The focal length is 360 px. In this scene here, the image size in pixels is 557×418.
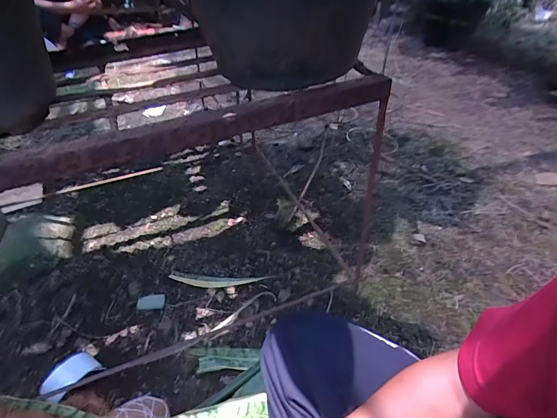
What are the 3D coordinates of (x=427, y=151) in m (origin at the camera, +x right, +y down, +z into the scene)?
(0.512, -0.197, 1.227)

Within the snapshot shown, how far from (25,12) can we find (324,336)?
19.56 inches

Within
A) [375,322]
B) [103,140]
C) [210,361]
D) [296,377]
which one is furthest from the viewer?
[375,322]

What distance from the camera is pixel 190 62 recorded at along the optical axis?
0.467m

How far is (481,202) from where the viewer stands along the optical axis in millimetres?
1007

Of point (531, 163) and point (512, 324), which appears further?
point (531, 163)

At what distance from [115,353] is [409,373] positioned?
547 mm

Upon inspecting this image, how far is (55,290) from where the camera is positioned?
2.541ft

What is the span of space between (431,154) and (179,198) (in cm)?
84.3

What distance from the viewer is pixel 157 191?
102.6cm

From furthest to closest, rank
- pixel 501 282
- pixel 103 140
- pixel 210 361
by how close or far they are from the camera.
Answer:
pixel 501 282, pixel 210 361, pixel 103 140

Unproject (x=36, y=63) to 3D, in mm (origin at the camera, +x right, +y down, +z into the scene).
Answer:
(-221, -133, 324)

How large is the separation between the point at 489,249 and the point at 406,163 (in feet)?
1.261

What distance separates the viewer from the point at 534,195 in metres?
1.046

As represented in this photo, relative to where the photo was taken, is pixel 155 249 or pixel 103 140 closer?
pixel 103 140

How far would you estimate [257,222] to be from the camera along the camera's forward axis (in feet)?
3.092

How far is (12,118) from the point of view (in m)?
0.303

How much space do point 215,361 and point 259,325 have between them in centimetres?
10.7

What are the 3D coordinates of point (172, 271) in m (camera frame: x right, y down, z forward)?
(-0.243, 0.143, 0.814)

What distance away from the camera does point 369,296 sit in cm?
77.0

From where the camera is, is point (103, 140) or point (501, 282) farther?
point (501, 282)

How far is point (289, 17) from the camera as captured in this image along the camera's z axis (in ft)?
1.133

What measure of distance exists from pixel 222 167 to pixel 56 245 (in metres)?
0.490
